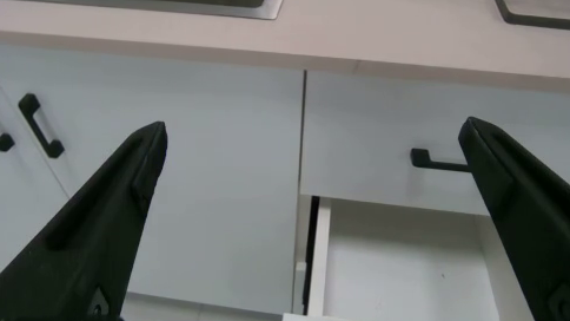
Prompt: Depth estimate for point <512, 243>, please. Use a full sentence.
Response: Point <512, 243> is at a depth of 4.0 inches.

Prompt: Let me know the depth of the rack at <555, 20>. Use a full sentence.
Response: The range from the camera to the rack at <555, 20> is 16.2 inches.

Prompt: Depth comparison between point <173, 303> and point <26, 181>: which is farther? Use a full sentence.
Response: Ranking point <173, 303> and point <26, 181> by depth, the farther comes out as point <173, 303>.

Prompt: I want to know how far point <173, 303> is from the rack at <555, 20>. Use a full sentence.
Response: The distance of point <173, 303> from the rack at <555, 20> is about 35.9 inches.

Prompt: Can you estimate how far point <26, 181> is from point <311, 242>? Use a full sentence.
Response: Point <26, 181> lies at a distance from point <311, 242> of about 17.9 inches.

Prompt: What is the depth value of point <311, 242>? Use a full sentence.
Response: From where the picture was taken, point <311, 242> is about 24.0 inches away.

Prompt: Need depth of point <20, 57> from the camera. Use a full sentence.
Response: Looking through the camera, point <20, 57> is about 16.9 inches away.

